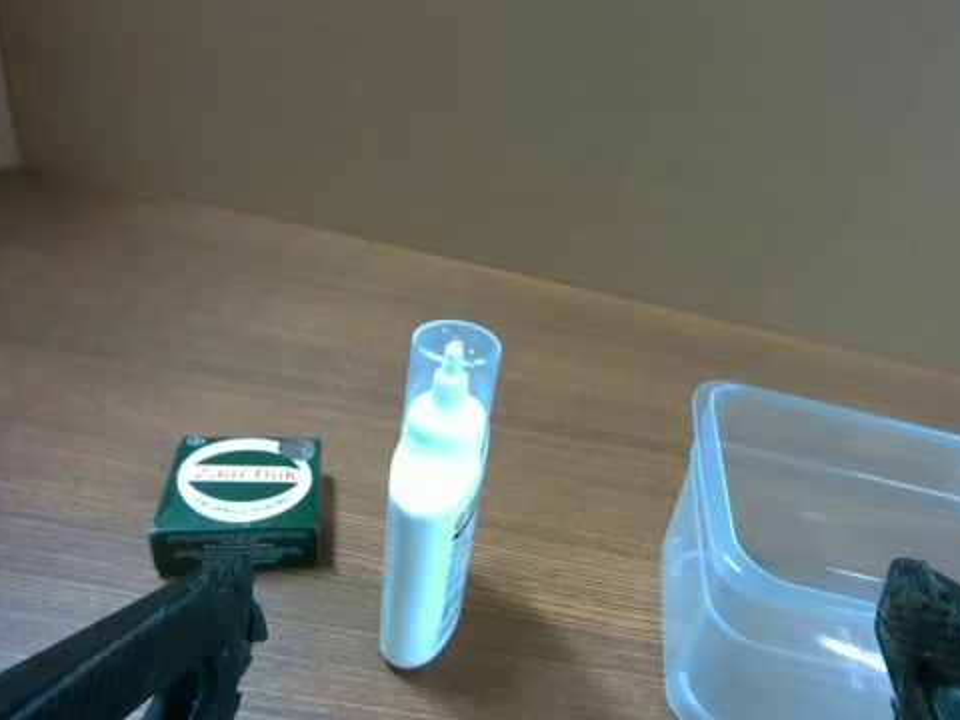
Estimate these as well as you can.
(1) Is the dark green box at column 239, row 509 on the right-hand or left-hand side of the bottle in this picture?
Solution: Left.
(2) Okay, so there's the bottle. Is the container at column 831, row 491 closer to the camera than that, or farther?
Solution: Farther.
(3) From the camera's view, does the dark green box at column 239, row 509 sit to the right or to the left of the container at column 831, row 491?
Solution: Left.
